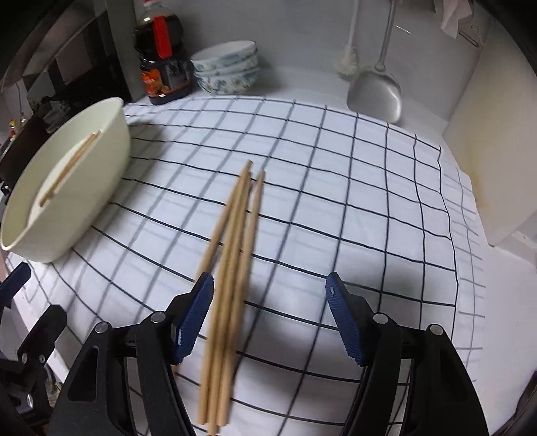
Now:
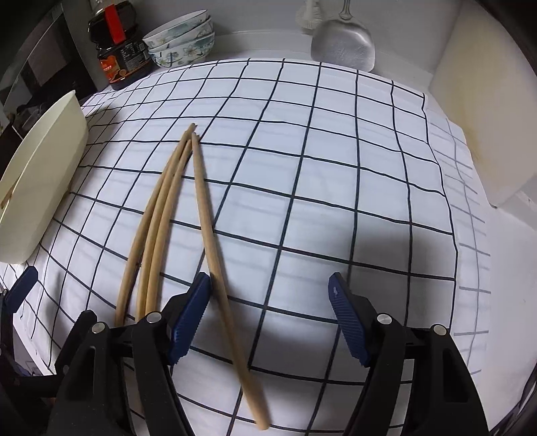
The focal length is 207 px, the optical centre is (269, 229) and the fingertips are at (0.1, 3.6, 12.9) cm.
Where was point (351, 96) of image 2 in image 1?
[382, 149]
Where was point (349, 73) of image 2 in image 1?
[381, 127]
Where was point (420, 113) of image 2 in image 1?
[436, 165]
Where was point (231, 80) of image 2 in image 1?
[279, 121]
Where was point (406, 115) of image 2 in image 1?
[425, 167]
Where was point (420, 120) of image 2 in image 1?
[435, 172]
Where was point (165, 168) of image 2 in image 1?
[230, 201]
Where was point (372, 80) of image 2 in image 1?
[399, 134]
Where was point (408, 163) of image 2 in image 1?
[424, 212]
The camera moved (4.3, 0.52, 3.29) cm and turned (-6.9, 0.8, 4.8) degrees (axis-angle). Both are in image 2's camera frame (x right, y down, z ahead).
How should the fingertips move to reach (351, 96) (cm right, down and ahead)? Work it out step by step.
Match in image 1: (382, 149)
Lens distortion: too large to triangulate
Depth by eye: about 18.6 cm
Right of the camera: about 9.3 cm
Down from the camera: about -15.1 cm
From the fingertips = (right, down, depth) - fingertips = (9.3, -15.1, 18.6) - (0.1, 3.6, 12.9) = (9.2, -18.7, 5.7) cm
Is that point where the fingertips would close? no
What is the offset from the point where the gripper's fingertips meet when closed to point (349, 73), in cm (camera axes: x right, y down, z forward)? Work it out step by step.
Match in image 1: (381, 127)
Lens distortion: too large to triangulate
Depth by eye: about 18.5 cm
Right of the camera: about 9.8 cm
Down from the camera: about -18.9 cm
From the fingertips = (right, down, depth) - fingertips = (9.8, -18.9, 18.5) - (0.1, 3.6, 12.9) = (9.7, -22.5, 5.6) cm
Is that point where the fingertips would close? no
